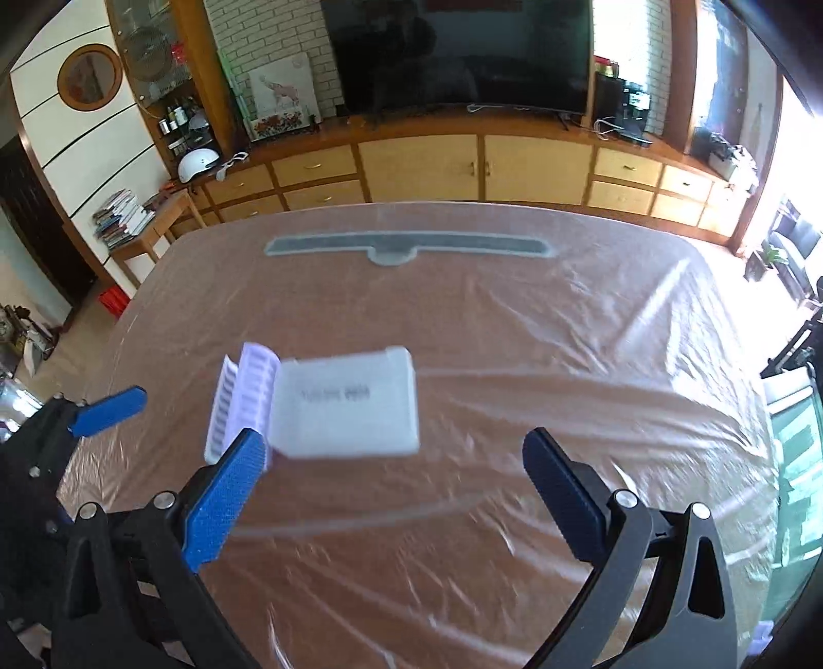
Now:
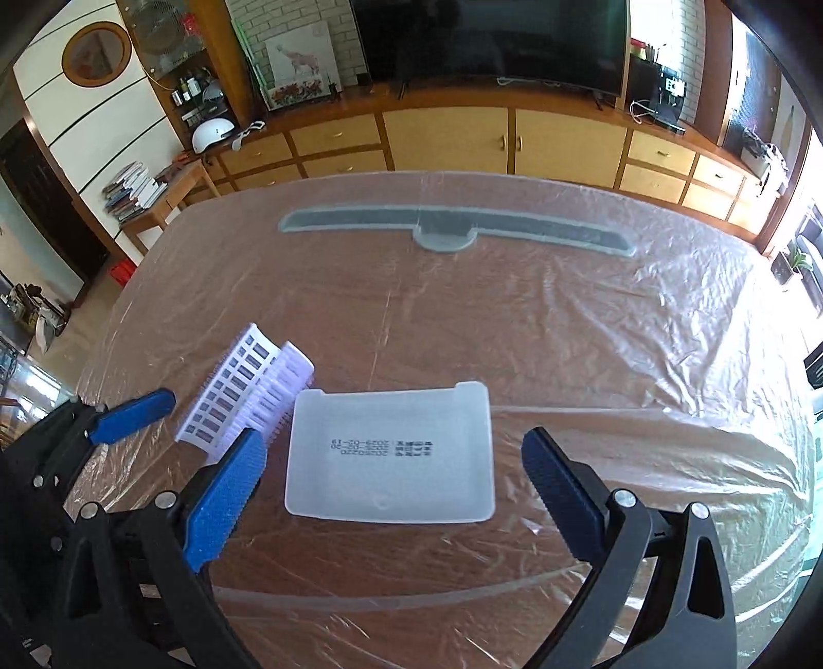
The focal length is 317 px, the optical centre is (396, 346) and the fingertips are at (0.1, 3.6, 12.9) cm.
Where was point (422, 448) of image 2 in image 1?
[362, 396]
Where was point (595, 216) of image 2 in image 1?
[521, 229]
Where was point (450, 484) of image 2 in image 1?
[384, 423]
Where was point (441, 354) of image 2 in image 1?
[385, 340]
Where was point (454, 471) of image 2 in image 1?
[386, 412]
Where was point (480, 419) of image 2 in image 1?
[404, 372]
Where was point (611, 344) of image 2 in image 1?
[520, 323]
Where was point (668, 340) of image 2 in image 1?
[578, 318]
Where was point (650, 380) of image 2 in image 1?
[556, 348]
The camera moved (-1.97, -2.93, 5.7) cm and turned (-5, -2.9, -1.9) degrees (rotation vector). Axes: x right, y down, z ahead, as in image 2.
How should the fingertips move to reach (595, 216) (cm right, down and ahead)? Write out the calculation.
Match in image 1: (521, 229)
Lens distortion: too large to triangulate
Depth by eye ≈ 19.5 cm
Right of the camera ≈ 15.5 cm
Down from the camera ≈ -10.1 cm
From the fingertips = (right, down, depth) − fingertips = (15.5, -10.1, 19.5) − (0.1, 3.6, 12.9) = (15.4, -13.7, 6.6) cm
Between the fingers? no
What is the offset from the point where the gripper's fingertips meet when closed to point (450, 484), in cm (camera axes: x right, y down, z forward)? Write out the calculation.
Match in image 1: (384, 423)
Lens distortion: too large to triangulate
Depth by eye ≈ 10.9 cm
Right of the camera ≈ 2.0 cm
Down from the camera ≈ 5.1 cm
From the fingertips = (right, down, depth) − fingertips = (2.0, 5.1, 10.9) − (0.1, 3.6, 12.9) = (1.9, 1.5, -2.0) cm
Between the fingers? yes
